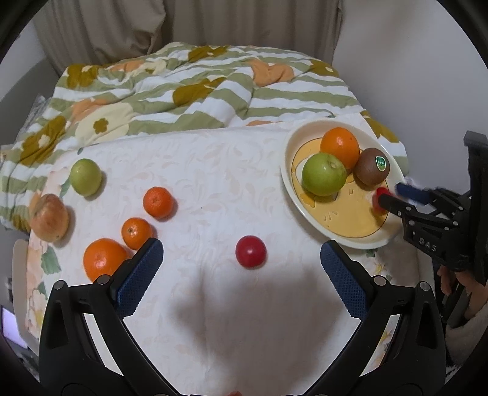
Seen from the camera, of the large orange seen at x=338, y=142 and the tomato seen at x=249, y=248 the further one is the large orange.
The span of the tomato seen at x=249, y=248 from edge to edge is 1.2 inches.
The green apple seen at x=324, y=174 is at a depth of 7.3 inches.
